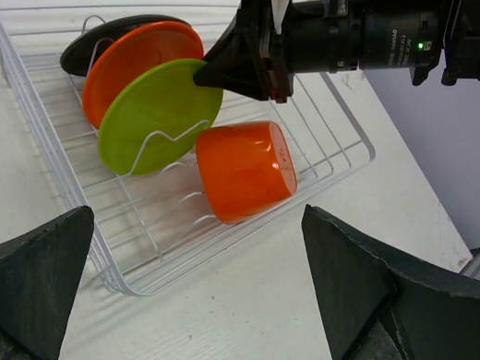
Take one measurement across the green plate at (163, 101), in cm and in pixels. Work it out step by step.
Actual span ≈ 12.6 cm
Opposite edges: (100, 156), (203, 88)
Span in the image = √((203 − 100)² + (156 − 88)²) = 123 px
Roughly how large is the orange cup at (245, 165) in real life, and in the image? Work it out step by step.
Actual span ≈ 9.3 cm
Opposite edges: (234, 125), (258, 212)
Span in the image = √((258 − 234)² + (212 − 125)²) = 90 px
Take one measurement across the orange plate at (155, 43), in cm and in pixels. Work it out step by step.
Actual span ≈ 13.0 cm
Opposite edges: (82, 101), (191, 27)
Span in the image = √((191 − 82)² + (101 − 27)²) = 132 px
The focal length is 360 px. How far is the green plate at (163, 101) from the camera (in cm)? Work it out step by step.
Distance = focal length × actual span / span in the image = 360 × 12.6 / 123 = 36.9 cm
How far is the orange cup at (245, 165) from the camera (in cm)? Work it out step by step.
Distance = focal length × actual span / span in the image = 360 × 9.3 / 90 = 37.2 cm
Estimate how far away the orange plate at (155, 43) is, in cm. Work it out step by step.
Distance = focal length × actual span / span in the image = 360 × 13.0 / 132 = 35.5 cm
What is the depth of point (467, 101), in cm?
73.7
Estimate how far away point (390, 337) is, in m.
0.074
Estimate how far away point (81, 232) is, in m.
0.139
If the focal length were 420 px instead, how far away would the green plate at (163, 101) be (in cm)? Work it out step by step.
Distance = focal length × actual span / span in the image = 420 × 12.6 / 123 = 43.0 cm
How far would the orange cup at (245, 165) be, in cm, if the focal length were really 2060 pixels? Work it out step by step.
Distance = focal length × actual span / span in the image = 2060 × 9.3 / 90 = 212.9 cm
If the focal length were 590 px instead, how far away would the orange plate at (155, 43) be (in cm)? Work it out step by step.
Distance = focal length × actual span / span in the image = 590 × 13.0 / 132 = 58.1 cm
